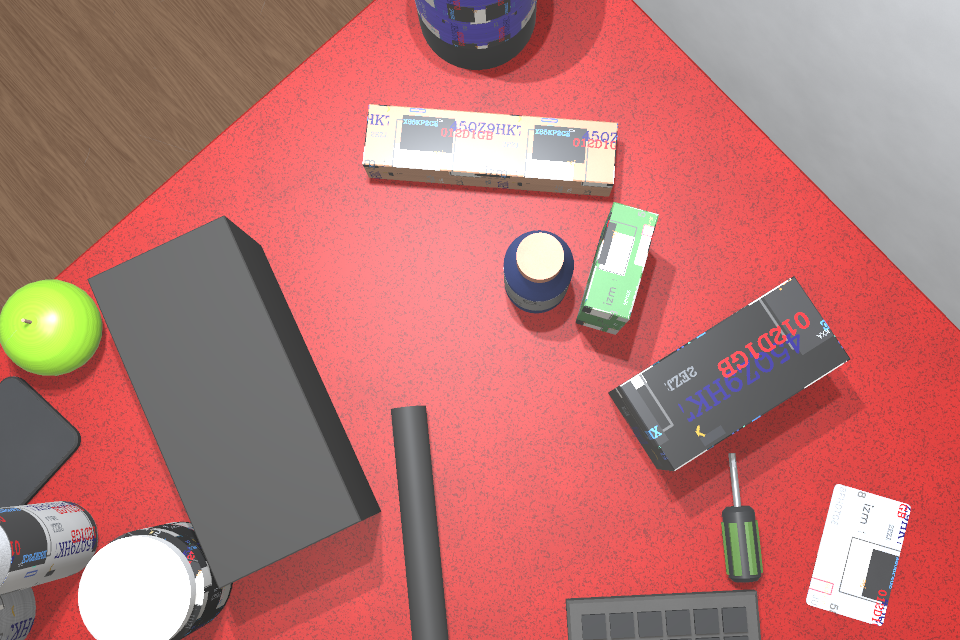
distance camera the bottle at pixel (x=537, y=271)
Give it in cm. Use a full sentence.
Seen from the camera, the bottle at pixel (x=537, y=271) lies at a depth of 63.5 centimeters.
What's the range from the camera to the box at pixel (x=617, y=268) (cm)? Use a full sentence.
Judging by eye, the box at pixel (x=617, y=268) is 64.4 centimeters from the camera.
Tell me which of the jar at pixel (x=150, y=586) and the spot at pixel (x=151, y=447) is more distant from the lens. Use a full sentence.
Of the jar at pixel (x=150, y=586) and the spot at pixel (x=151, y=447), the more distant from the viewpoint is the spot at pixel (x=151, y=447).
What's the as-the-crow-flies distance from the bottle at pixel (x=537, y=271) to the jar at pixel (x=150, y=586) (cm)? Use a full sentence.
The distance separating the bottle at pixel (x=537, y=271) and the jar at pixel (x=150, y=586) is roughly 30.8 centimeters.
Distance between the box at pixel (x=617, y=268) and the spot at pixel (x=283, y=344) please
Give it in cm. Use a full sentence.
The distance of the box at pixel (x=617, y=268) from the spot at pixel (x=283, y=344) is about 21.7 centimeters.
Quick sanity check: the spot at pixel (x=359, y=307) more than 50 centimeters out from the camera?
Yep
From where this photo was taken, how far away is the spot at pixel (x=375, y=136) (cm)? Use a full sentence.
Along the camera's viewing axis, the spot at pixel (x=375, y=136) is 71.3 centimeters out.
